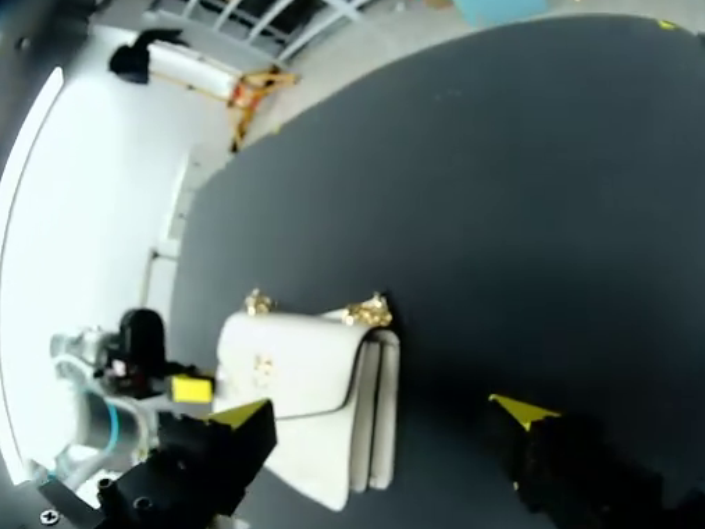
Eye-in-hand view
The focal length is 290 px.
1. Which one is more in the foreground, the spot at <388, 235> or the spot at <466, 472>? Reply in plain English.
The nearer one is the spot at <466, 472>.
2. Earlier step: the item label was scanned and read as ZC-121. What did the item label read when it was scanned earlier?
The item label read ZC-121.
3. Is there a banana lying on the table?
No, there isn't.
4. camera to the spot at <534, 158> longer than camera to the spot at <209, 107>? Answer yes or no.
No
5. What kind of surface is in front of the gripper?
A dark grey tabletop.
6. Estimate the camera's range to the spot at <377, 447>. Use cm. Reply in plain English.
Maybe 18.0 centimeters.
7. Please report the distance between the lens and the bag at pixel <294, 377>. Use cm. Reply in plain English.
Roughly 19.9 centimeters from the viewpoint.
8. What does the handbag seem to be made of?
It seems to be made of smooth leather or a leather-like material.
